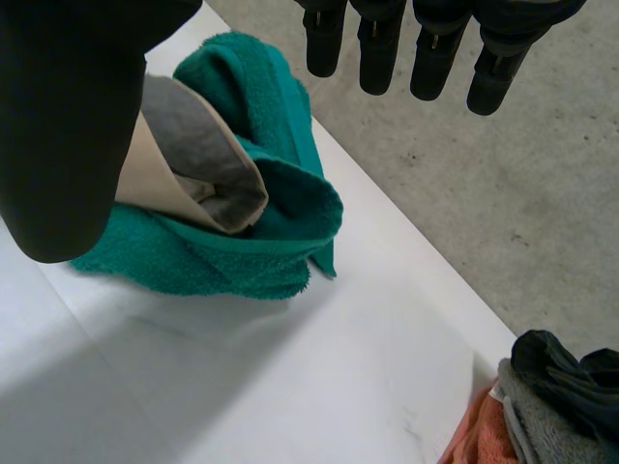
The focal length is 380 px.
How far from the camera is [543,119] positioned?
0.534 metres

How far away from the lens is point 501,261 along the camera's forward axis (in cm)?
60.8

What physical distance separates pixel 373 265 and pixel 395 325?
3.18 inches

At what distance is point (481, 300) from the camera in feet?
2.048

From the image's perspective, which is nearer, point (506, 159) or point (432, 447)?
point (432, 447)

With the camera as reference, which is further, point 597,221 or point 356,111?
point 356,111

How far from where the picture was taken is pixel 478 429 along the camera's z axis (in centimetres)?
31.7

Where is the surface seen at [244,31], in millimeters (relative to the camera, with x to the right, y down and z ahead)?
(-117, -374, 716)

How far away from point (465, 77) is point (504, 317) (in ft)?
1.275

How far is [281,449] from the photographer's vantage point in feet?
0.723

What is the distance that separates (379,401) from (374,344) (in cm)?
5.5

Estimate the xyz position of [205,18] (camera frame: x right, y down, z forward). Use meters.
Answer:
(-0.179, -0.373, 0.672)

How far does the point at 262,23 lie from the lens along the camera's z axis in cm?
69.5

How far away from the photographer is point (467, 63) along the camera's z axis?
1.841ft

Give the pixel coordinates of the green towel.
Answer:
(243, 250)

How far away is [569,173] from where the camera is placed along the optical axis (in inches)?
21.09

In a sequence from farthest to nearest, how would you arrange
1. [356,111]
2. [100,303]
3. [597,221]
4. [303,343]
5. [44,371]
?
[356,111] > [597,221] > [303,343] > [100,303] > [44,371]
